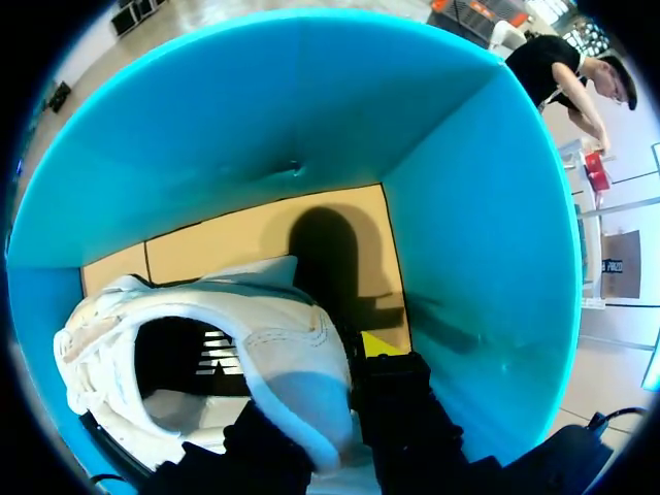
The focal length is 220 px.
Checking: how far is the shoe at <279, 330> from my camera right now in inches? ~2.7 in
Which sits in front relative to the camera, the spot at pixel <483, 114> or the box wall at <464, 228>? The spot at pixel <483, 114>
Which one is more in the foreground, the spot at pixel <483, 134> or the spot at pixel <438, 131>? The spot at pixel <483, 134>
Give me the range from the camera to the spot at pixel <384, 132>. [inches] ~3.4 in
Tell me if the spot at pixel <439, 362> is farther away than the spot at pixel <365, 105>. Reply YES or NO. YES
